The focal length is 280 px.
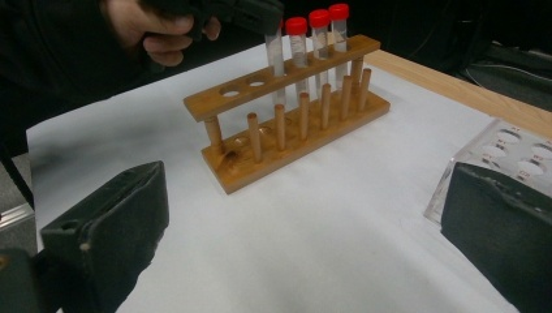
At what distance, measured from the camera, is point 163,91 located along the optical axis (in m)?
0.466

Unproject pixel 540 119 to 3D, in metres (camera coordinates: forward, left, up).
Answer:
(0.378, -0.356, 0.049)

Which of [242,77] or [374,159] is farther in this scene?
[374,159]

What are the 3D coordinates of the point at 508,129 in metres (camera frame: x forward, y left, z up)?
(0.233, -0.194, 0.022)

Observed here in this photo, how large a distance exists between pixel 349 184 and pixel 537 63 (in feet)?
6.639

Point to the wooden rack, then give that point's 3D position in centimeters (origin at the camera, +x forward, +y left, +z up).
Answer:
(241,89), at (28.3, 3.4, 6.6)

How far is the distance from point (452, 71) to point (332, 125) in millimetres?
1578

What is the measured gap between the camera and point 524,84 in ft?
4.850

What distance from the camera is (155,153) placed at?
1.158ft

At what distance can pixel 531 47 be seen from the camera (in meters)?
1.696

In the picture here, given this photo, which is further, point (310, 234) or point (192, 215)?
point (192, 215)

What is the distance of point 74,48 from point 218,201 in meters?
0.188

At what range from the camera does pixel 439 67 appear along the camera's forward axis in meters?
1.497

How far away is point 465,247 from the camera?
0.078 metres

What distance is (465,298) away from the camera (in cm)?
20.8

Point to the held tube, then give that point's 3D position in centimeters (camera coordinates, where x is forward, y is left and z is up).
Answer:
(276, 61), at (28.5, -0.1, 9.5)

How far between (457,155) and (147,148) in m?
0.336

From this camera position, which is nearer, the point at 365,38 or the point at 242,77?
the point at 242,77

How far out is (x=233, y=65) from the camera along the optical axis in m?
0.519
